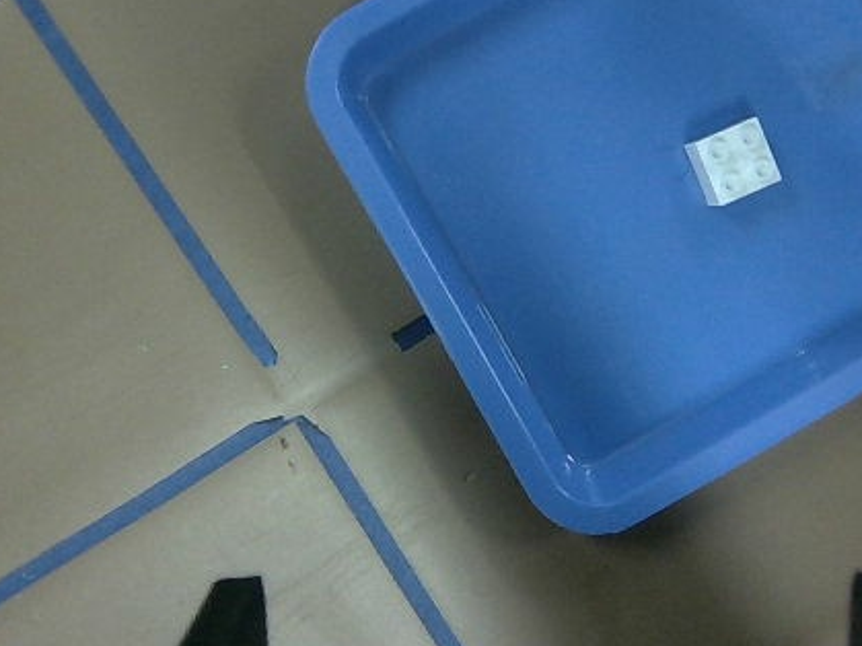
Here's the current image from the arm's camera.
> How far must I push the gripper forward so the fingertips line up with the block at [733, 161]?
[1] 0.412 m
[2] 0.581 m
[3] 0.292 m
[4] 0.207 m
3
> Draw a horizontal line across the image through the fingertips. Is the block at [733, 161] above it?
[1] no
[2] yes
2
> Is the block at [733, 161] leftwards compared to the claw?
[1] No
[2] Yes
1
